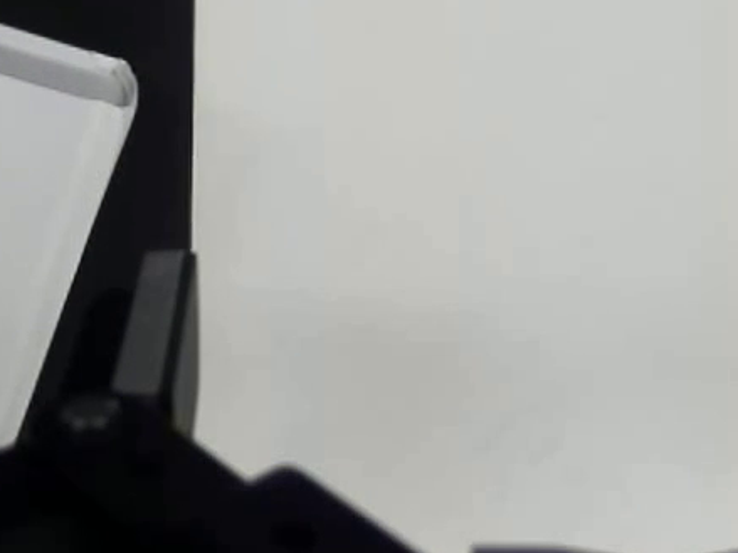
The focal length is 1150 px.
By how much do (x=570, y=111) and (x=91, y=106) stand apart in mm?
139

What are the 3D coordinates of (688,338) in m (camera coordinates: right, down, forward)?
(0.101, 0.019, 0.379)

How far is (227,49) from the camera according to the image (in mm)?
300

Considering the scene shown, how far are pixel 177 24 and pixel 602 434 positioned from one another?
19.9 centimetres

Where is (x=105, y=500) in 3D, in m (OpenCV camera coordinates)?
(-0.023, 0.019, 0.102)

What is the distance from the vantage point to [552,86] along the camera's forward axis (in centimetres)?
32.4

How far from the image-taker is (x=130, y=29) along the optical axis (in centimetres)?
29.1

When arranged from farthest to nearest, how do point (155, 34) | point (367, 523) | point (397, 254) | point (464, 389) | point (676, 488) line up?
point (676, 488) > point (464, 389) > point (397, 254) > point (155, 34) > point (367, 523)

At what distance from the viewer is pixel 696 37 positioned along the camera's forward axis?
0.325 metres

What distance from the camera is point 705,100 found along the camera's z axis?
336 mm

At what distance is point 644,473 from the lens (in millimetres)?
405

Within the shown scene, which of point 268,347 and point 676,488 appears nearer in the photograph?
point 268,347

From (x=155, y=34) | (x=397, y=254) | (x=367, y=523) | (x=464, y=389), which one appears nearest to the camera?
(x=367, y=523)

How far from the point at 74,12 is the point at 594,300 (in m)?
0.180

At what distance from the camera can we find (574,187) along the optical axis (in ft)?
1.123

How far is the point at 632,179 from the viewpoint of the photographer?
345mm

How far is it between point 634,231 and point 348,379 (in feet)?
0.321

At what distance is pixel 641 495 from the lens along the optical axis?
40.9 cm

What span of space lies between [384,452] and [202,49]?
0.491 ft

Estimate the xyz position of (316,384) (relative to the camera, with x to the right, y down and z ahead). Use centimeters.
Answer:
(-1.7, 3.3, 36.0)

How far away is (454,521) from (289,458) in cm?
6.5

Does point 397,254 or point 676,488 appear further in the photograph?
point 676,488

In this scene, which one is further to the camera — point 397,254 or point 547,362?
point 547,362
